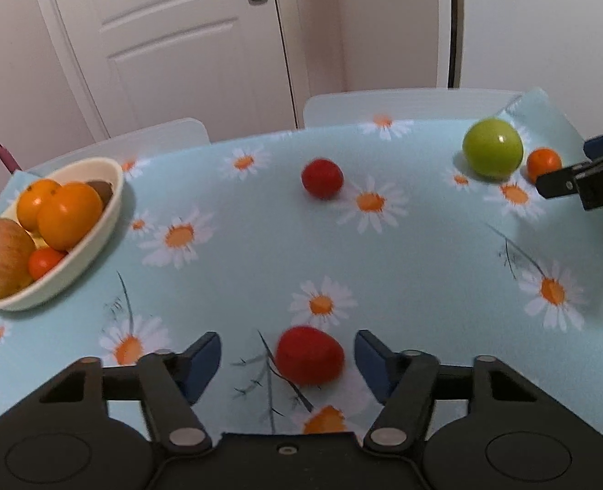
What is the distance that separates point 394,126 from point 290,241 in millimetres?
191

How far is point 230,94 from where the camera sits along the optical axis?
1167 mm

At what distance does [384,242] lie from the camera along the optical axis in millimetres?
239

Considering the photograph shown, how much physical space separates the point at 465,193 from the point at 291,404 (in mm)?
218

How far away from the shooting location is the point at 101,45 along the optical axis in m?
0.935

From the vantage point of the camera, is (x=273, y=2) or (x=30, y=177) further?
(x=273, y=2)

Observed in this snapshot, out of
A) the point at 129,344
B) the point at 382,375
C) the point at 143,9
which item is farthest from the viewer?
the point at 143,9

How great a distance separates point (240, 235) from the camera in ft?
0.854

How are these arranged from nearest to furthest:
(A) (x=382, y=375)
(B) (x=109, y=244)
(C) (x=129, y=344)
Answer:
(A) (x=382, y=375) < (C) (x=129, y=344) < (B) (x=109, y=244)

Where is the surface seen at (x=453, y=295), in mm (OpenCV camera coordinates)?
(98, 31, 202)

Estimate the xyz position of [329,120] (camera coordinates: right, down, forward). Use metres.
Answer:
(0.030, -0.134, 0.348)

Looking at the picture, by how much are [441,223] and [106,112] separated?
4.470 ft

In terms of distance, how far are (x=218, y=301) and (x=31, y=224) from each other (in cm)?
23.4

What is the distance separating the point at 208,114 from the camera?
3.994ft

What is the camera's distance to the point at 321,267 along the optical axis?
230 mm

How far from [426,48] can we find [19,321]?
56.8cm

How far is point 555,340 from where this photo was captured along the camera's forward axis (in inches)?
6.55

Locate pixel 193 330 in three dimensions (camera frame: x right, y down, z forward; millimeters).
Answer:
(-69, 54, 206)

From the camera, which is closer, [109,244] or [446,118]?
[109,244]

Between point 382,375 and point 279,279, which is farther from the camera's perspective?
point 279,279

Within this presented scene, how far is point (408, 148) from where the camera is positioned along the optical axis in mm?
317

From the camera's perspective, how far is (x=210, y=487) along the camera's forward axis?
0.149 feet

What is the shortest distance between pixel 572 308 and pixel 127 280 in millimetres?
331
